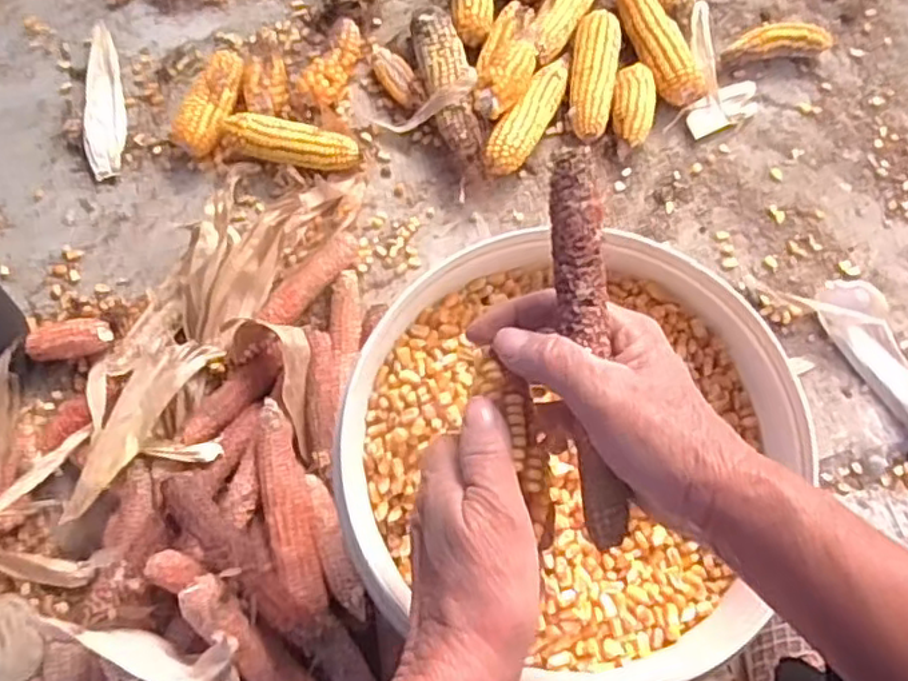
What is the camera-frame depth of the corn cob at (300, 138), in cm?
73.4
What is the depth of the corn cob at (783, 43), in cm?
79.4
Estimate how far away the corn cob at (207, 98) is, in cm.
75.3
